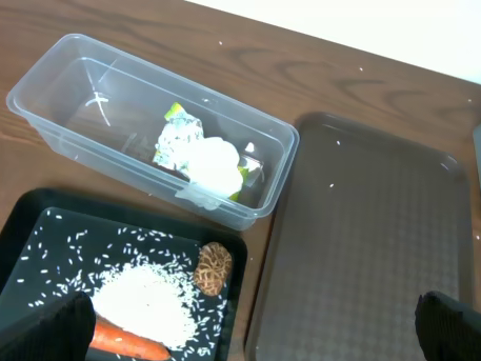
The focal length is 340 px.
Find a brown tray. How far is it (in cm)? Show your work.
Pixel: (371, 246)
Opposite edges: (271, 241), (471, 287)
Apparent span = sqrt((471 - 271)^2 + (287 - 241)^2) = 205 px
Actual span ≈ 30.3 cm
Distance = focal length * actual span / apparent span = 340 * 30.3 / 205 = 50.3 cm
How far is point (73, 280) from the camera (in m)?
0.40
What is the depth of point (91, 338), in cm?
9.3
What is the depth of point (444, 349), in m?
0.08
